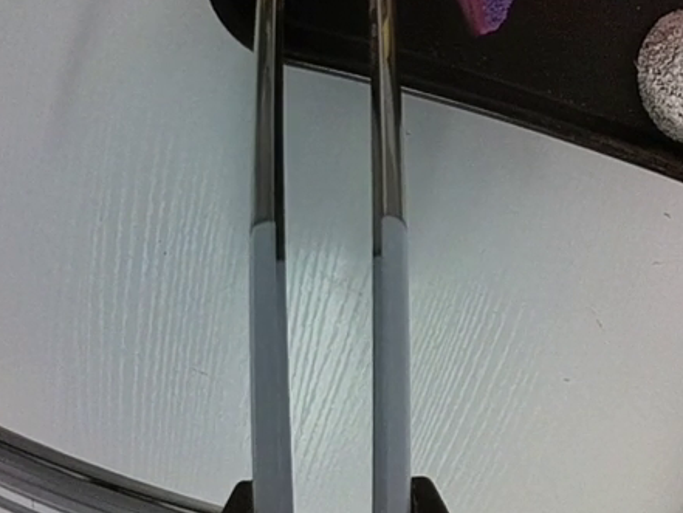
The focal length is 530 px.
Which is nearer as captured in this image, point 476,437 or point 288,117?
point 288,117

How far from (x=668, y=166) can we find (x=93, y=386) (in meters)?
0.262

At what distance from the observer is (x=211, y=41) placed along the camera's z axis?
0.186 metres

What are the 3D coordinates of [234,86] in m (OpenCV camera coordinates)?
(-0.040, -0.064, 0.191)

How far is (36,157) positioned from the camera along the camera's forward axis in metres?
0.199

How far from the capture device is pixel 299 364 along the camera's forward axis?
221mm

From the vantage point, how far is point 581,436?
0.753 ft

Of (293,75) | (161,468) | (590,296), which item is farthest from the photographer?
(161,468)

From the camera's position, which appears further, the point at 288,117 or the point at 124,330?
the point at 124,330

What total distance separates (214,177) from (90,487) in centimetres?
18.3

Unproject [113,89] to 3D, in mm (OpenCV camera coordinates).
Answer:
(-91, -66, 192)

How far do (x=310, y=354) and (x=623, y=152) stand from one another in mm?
146

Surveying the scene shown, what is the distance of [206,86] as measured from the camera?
0.191m

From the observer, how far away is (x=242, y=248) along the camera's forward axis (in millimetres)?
208

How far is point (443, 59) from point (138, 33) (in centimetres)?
11.8

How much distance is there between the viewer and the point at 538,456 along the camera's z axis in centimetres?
23.3

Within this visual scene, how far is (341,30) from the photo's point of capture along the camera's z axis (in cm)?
18.3

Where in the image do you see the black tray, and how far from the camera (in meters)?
(552, 65), 0.185 meters
